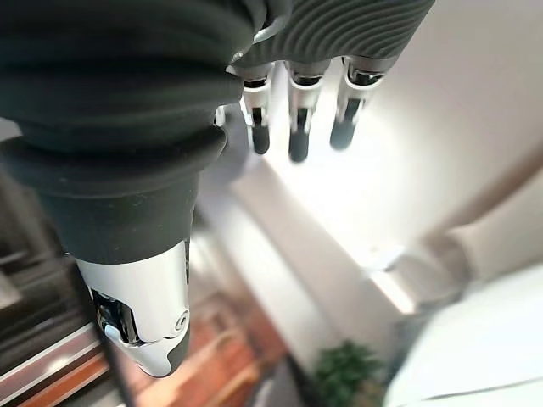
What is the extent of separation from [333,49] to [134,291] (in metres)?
0.096

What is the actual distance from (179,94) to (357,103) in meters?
0.123

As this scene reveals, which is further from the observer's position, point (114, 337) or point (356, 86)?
point (356, 86)

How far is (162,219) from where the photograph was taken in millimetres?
63

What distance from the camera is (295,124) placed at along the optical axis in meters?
0.160

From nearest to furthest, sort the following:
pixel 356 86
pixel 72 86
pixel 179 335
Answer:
pixel 72 86, pixel 179 335, pixel 356 86

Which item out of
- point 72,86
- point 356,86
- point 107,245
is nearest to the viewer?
point 72,86

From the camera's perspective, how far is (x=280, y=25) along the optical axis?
2.68 inches

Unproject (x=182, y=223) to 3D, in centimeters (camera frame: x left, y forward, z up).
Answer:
(1.9, 6.8, -0.2)

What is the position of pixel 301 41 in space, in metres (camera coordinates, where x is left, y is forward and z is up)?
(-0.013, 0.083, 0.054)

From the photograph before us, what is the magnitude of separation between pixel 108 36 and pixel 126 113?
0.011 metres

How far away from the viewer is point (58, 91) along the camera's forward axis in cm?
4.3

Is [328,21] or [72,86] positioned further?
[328,21]

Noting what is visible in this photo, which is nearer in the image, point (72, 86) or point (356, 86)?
point (72, 86)

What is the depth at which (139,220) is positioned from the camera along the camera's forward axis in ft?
0.198

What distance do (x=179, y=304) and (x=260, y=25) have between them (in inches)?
3.08

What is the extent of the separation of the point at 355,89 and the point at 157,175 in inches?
4.71

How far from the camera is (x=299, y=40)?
0.082 metres

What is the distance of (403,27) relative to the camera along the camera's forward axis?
0.080 m

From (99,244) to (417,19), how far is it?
106 mm

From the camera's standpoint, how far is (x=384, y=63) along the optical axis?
0.340 ft

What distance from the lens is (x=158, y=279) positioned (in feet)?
0.238

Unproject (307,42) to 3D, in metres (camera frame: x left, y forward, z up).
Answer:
(-0.015, 0.083, 0.054)
